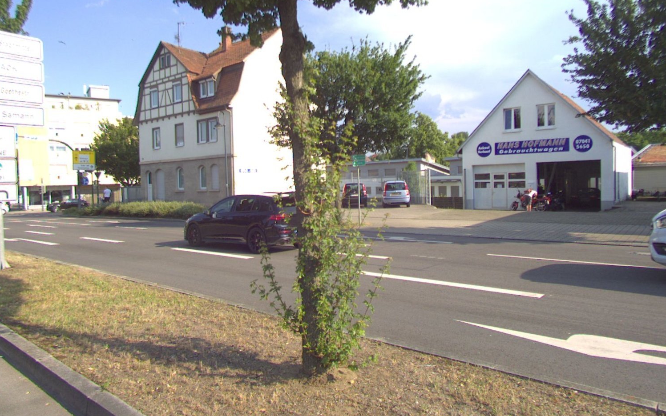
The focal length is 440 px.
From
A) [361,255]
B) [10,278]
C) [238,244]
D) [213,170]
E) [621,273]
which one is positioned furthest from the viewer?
[213,170]

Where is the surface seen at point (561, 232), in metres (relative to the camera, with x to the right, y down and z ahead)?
(7.01, 0.72, 14.14)

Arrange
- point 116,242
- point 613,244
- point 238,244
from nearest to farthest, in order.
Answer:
point 238,244 → point 613,244 → point 116,242

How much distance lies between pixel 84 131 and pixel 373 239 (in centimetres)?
5732

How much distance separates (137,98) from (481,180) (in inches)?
995

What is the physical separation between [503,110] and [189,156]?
66.6 feet

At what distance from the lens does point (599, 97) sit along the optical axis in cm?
1256

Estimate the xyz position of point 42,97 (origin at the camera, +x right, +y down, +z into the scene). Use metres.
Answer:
(-5.80, -2.15, 8.50)

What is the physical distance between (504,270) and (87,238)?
1428 centimetres

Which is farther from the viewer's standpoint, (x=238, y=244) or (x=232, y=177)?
(x=232, y=177)

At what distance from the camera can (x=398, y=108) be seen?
56.0 ft

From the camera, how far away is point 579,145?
25.0m

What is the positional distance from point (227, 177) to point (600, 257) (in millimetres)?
21477

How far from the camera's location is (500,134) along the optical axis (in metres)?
27.4

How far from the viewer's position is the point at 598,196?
29271 millimetres

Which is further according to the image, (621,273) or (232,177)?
(232,177)

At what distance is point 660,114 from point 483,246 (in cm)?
546

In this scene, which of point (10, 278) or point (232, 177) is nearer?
point (10, 278)

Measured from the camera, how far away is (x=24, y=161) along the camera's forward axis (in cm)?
5411

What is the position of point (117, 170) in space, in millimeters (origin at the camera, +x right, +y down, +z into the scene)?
(-19425, -3232, 38872)

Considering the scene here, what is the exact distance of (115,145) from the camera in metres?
38.8

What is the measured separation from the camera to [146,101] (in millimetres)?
32305

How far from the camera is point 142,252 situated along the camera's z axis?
448 inches
